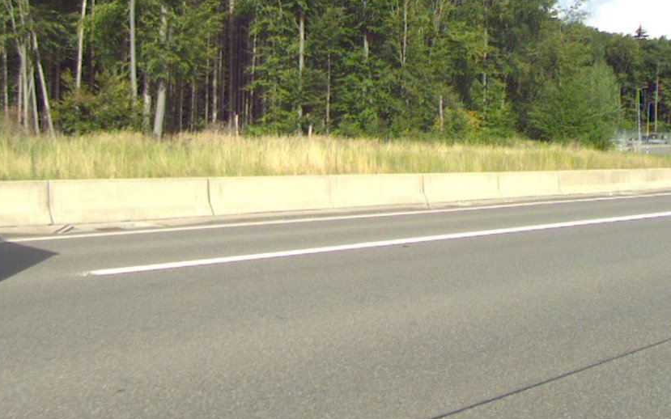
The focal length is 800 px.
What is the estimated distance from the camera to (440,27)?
70.8 metres

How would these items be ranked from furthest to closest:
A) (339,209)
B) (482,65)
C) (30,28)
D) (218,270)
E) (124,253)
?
(482,65) → (30,28) → (339,209) → (124,253) → (218,270)

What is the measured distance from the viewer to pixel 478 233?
14.3 m

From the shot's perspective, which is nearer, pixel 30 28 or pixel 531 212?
pixel 531 212

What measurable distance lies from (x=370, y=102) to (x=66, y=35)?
2711 centimetres

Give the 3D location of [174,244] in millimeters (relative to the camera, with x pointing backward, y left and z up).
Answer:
(-11921, 2411, -507)

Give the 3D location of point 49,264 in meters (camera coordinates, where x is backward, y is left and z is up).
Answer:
(-9.77, 3.52, -0.66)

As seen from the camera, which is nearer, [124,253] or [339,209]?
[124,253]

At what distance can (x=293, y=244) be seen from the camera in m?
12.2

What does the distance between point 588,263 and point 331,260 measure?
3.30 m

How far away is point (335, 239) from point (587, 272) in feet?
14.0

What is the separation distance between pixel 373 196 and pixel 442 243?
7.28m

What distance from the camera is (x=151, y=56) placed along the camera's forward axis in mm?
47576

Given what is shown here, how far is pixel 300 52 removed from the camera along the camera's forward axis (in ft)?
188

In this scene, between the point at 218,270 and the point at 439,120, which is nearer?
the point at 218,270

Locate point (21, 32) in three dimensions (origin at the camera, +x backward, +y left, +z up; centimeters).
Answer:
(-5006, 2031, 1095)

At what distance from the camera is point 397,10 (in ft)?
220

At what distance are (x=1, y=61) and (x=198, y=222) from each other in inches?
2012

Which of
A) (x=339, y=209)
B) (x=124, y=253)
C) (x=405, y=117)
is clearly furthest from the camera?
(x=405, y=117)

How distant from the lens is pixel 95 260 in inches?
404

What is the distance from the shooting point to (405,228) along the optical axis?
48.6 ft

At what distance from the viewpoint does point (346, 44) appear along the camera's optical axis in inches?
2800

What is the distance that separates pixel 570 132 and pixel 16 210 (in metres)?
64.7
